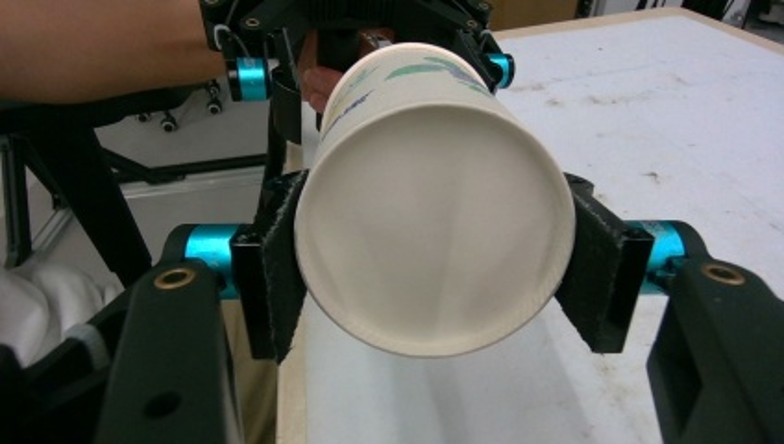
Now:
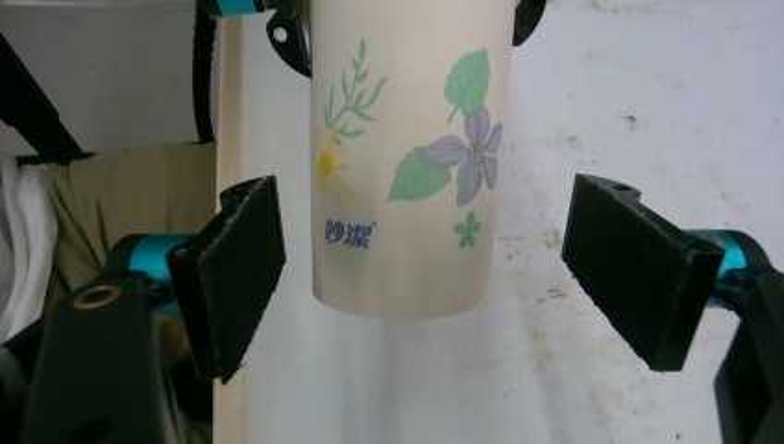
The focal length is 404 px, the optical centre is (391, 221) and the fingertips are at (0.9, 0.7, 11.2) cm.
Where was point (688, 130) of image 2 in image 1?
[713, 176]
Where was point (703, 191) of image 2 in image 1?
[748, 223]
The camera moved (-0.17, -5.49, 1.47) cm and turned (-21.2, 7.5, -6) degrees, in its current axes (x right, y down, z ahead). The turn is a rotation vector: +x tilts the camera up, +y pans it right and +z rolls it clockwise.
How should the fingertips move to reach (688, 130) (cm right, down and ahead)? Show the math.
Match in image 1: (713, 176)
Lens distortion: small
Corrected for the turn = (713, 176) rotated by (21.2, -7.5, 6) degrees = (670, 56)
Disparity in y = 56 - 130 = -74 px
Pixels from centre = 56 - 221 = -165 px
Depth = (focal length × move down - pixels from centre × move ahead) / disparity = (404 × (-5.49) - (-165) × 1.47) / (-74) = (-2217.96 - (-242.55)) / (-74) = -1975.41 / (-74) = 26.7 cm
Right of the camera ≈ 19.9 cm
Down from the camera ≈ -6.1 cm
Offset = (right, down, depth) - fingertips = (19.9, -6.1, 26.7) - (0.9, 0.7, 11.2) = (19.0, -6.8, 15.5) cm
Between the fingers? no
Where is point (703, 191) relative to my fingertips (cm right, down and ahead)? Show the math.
Match in image 1: (748, 223)
Lens distortion: small
Corrected for the turn = (748, 223) rotated by (21.2, -7.5, 6) degrees = (683, 109)
Disparity in y = 109 - 191 = -82 px
Pixels from centre = 109 - 221 = -112 px
Depth = (focal length × move down - pixels from centre × move ahead) / disparity = (404 × (-5.49) - (-112) × 1.47) / (-82) = (-2217.96 - (-164.64)) / (-82) = -2053.32 / (-82) = 25.0 cm
Right of the camera ≈ 19.5 cm
Down from the camera ≈ -1.9 cm
Offset = (right, down, depth) - fingertips = (19.5, -1.9, 25.0) - (0.9, 0.7, 11.2) = (18.6, -2.6, 13.8) cm
Between the fingers? no
